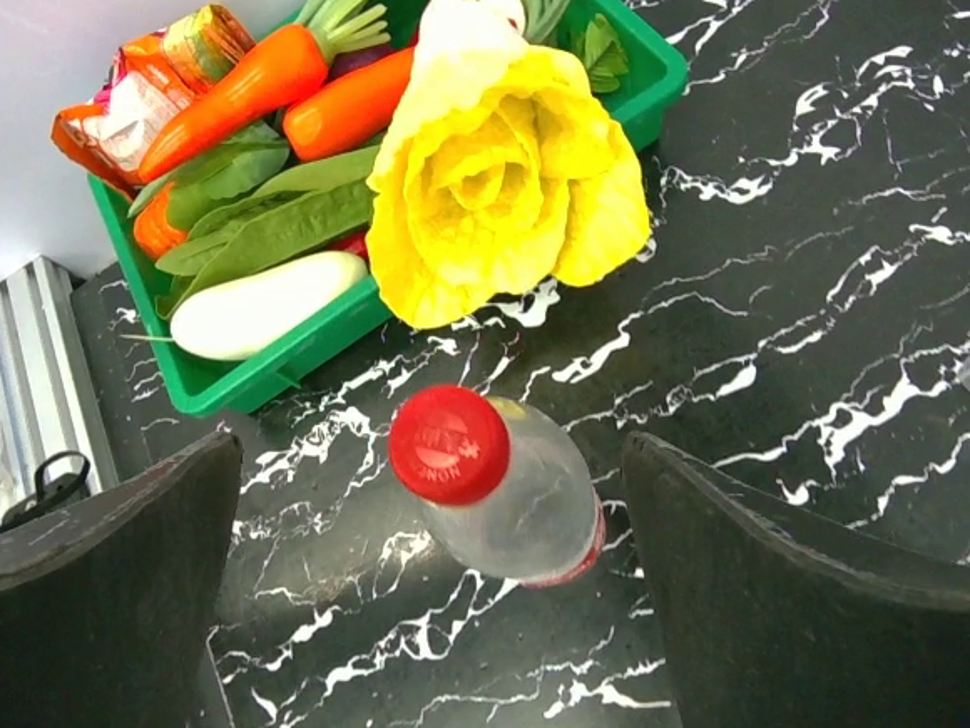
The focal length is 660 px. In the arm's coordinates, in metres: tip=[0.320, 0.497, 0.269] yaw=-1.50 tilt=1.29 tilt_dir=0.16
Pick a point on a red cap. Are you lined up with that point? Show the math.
Red cap: pixel (447, 434)
Where the gripper would land, going straight down: (455, 471)
Error right in the image: about -0.001 m
Error up in the image: about 0.009 m
Image right, in the arm's axes = (cos(yaw), sin(yaw)) = (cos(-1.50), sin(-1.50)) = (0.071, -0.997)
Image up, in the arm's axes = (-sin(yaw), cos(yaw)) = (0.997, 0.071)
Move = error right * image right + error up * image up = -0.001 * (0.071, -0.997) + 0.009 * (0.997, 0.071) = (0.009, 0.002) m
Target = tip + move = (0.320, 0.497) + (0.009, 0.002) = (0.329, 0.499) m
Distance to move = sqrt(0.009^2 + 0.002^2) = 0.009 m
Lined up (within 0.02 m)? 0.009 < 0.02, so yes
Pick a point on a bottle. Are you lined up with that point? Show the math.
Bottle: pixel (499, 477)
Where the gripper would land, going straight down: (455, 471)
Error right in the image: about 0.010 m
Error up in the image: about -0.001 m
Image right, in the arm's axes = (cos(yaw), sin(yaw)) = (cos(-1.50), sin(-1.50)) = (0.071, -0.997)
Image up, in the arm's axes = (-sin(yaw), cos(yaw)) = (0.997, 0.071)
Move = error right * image right + error up * image up = 0.010 * (0.071, -0.997) + (-0.001) * (0.997, 0.071) = (0.000, -0.010) m
Target = tip + move = (0.320, 0.497) + (0.000, -0.010) = (0.320, 0.487) m
Distance to move = sqrt(0.000^2 + (-0.010)^2) = 0.010 m
Lined up (within 0.02 m)? 0.010 < 0.02, so yes
